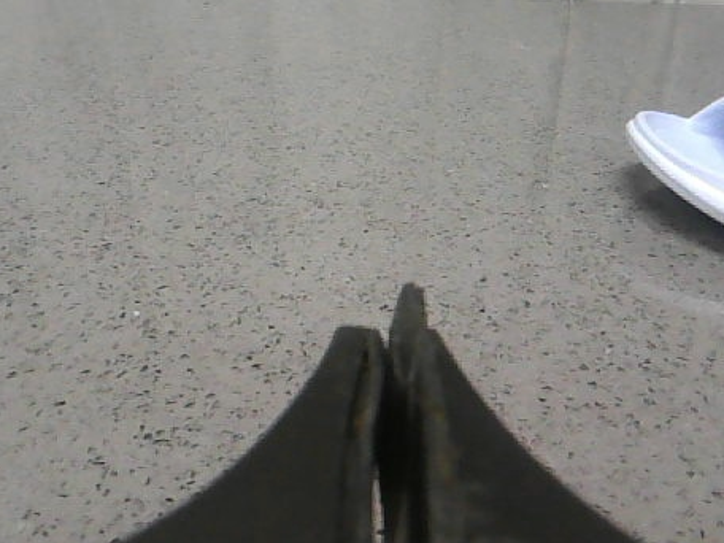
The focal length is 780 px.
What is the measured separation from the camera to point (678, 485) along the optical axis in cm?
20.4

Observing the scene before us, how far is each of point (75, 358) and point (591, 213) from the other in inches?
8.32

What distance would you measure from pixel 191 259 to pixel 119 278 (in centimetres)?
2.6

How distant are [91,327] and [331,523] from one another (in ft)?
0.683

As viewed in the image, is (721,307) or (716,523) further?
(721,307)

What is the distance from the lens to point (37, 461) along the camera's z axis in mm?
208

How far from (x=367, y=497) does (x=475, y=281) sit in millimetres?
208

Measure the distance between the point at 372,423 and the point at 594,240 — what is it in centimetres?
23.7

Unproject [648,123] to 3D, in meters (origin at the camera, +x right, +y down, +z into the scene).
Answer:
(0.127, -0.065, 0.336)

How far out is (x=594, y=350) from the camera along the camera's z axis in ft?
0.823

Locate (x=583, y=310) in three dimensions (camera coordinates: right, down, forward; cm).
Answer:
(7.7, 1.3, 27.0)

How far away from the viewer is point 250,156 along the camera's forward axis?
377 mm

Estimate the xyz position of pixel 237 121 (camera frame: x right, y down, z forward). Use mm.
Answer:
(-67, -81, 416)

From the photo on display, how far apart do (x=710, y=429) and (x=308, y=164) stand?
217mm

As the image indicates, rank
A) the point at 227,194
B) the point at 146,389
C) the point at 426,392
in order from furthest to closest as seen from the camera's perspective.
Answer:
the point at 227,194 → the point at 146,389 → the point at 426,392

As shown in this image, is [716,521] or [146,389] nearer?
[716,521]

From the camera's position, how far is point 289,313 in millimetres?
265

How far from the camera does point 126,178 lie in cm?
35.3

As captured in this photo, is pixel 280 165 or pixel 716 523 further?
pixel 280 165

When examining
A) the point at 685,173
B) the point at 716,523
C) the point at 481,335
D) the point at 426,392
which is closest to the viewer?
the point at 426,392

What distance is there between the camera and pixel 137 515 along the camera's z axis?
0.194m

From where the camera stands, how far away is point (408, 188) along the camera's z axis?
1.152 feet

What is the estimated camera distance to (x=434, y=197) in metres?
0.342
